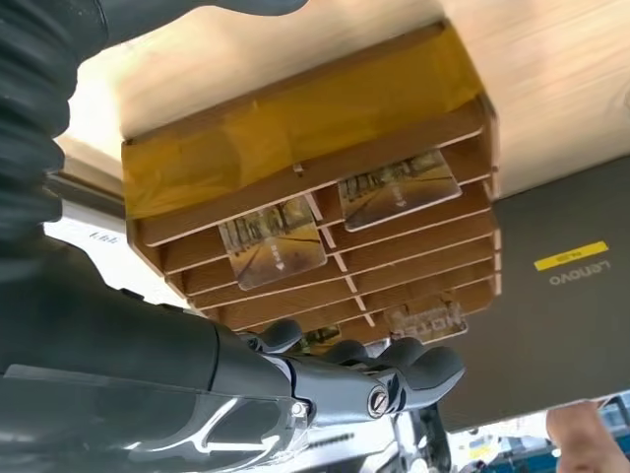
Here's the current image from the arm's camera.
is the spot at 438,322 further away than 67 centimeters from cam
no
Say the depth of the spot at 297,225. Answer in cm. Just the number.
24.4
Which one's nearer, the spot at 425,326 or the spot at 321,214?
spot at 321,214
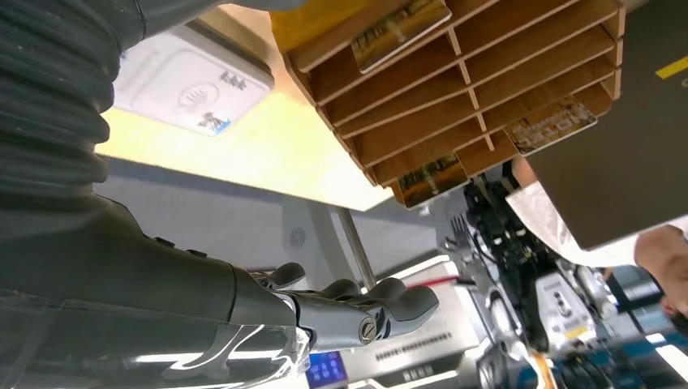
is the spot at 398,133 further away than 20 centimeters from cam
yes
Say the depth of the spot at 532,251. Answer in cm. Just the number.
207.6
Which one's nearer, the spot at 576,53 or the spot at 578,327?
spot at 576,53
